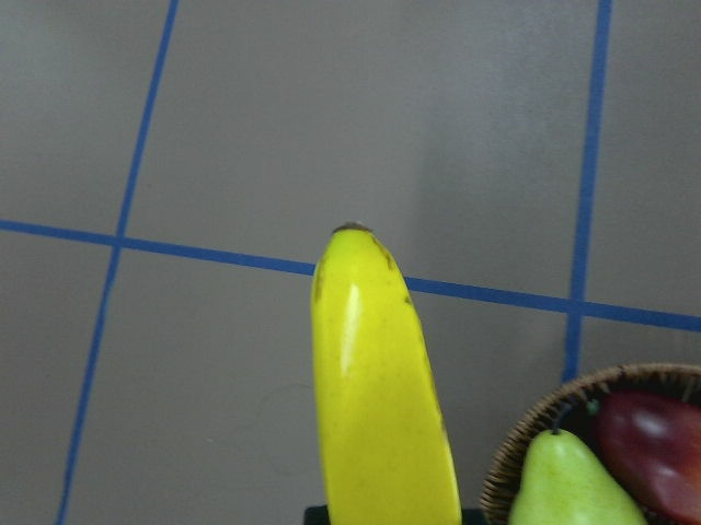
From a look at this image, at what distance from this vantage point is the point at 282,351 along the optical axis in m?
0.423

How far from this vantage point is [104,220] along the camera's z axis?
1.631 feet

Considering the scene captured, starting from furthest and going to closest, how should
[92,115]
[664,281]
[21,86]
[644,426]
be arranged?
[21,86], [92,115], [664,281], [644,426]

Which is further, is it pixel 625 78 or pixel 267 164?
pixel 267 164

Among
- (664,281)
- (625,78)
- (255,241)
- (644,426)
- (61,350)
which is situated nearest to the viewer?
(644,426)

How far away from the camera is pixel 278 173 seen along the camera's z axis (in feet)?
1.478

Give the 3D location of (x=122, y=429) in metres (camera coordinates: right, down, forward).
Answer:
(-0.206, 0.152, 0.454)

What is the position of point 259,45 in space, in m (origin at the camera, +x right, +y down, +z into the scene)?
(-0.087, -0.205, 0.479)

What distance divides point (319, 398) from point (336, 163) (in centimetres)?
30.9

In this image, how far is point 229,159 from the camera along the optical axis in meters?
0.467

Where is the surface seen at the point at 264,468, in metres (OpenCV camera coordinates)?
(-0.070, 0.169, 0.411)

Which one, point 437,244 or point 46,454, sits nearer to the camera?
point 437,244

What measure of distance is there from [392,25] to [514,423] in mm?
343

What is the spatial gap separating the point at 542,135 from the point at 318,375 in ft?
1.026

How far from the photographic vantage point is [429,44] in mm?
429

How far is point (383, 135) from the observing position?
1.404 feet

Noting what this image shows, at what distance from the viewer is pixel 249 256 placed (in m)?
0.445

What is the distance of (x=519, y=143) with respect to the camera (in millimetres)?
394

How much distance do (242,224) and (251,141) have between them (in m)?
0.078

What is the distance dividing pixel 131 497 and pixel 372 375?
39.4 centimetres

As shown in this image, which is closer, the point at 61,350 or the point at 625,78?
the point at 625,78

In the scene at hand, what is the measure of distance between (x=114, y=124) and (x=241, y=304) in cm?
24.1

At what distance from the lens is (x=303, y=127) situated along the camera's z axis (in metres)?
0.451
